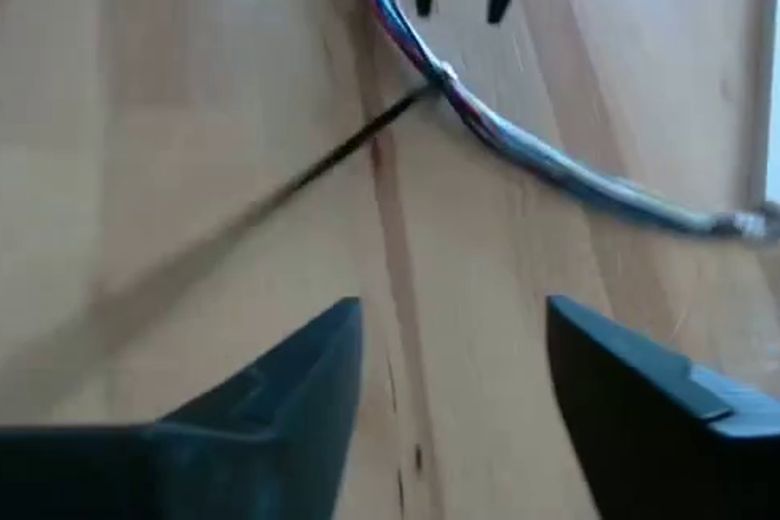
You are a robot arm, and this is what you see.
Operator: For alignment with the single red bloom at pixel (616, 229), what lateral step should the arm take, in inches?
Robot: I can't find the single red bloom in this picture.
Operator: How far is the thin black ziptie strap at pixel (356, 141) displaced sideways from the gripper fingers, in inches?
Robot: Left: 1.3 inches.
